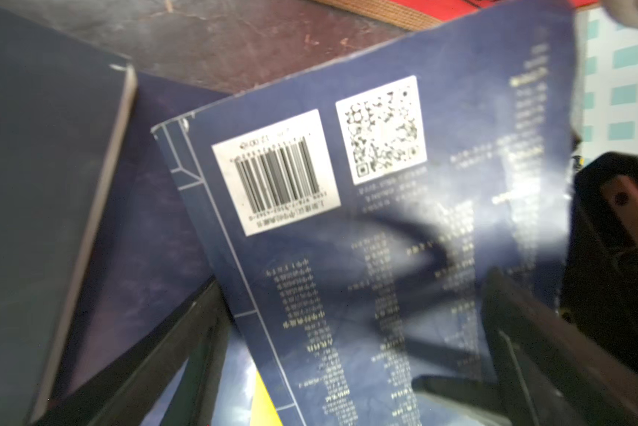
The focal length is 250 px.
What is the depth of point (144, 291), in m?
0.101
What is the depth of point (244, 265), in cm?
8.6
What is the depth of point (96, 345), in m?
0.099
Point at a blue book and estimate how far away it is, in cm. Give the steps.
Pixel: (371, 179)
Opposite edges: (227, 303), (567, 185)
Size in pixels = √((567 - 227)² + (303 - 185)²) = 360 px
Real size ≈ 12.4 cm
Distance = focal length × real size / size in pixels = 250 × 12.4 / 360 = 8.6 cm
